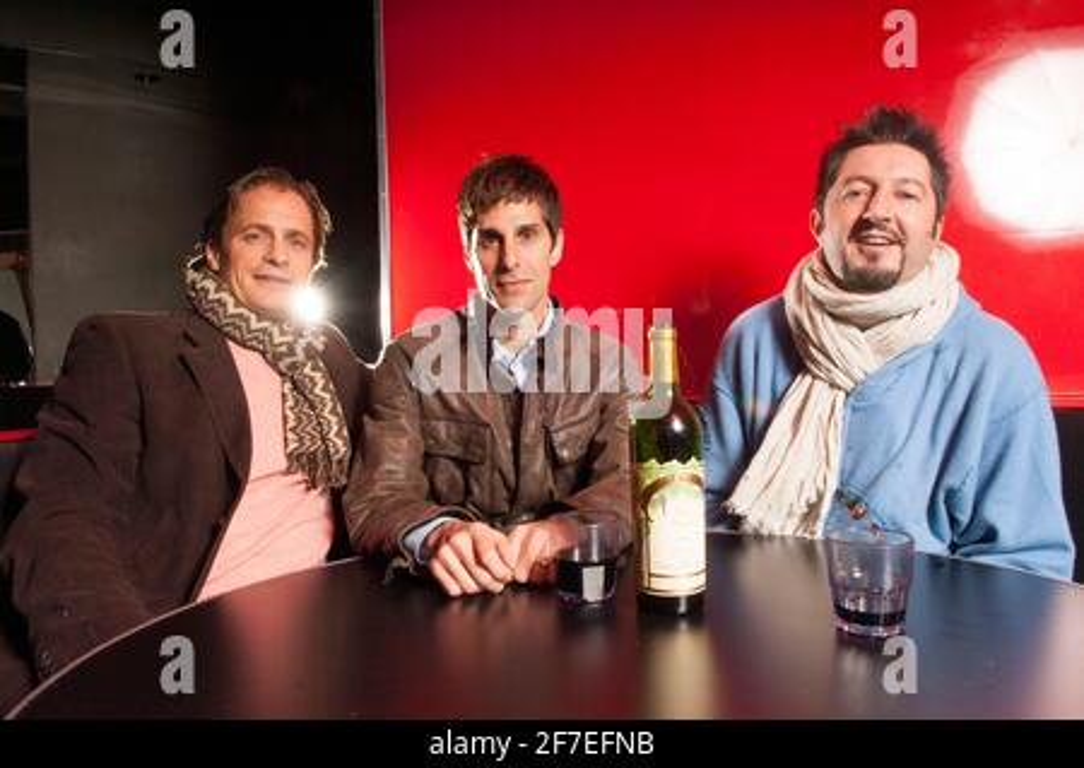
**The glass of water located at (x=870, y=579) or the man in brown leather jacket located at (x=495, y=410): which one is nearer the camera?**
It looks like the glass of water is nearer.

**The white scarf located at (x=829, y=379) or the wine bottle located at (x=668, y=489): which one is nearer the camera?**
It looks like the wine bottle is nearer.

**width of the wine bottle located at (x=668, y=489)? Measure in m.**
About 0.069 m across.

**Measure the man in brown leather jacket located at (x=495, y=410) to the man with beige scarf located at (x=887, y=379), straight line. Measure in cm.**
It comes to 59.0 cm.

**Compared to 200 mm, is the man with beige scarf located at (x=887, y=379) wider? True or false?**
true

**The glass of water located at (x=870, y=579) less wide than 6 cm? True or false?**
false

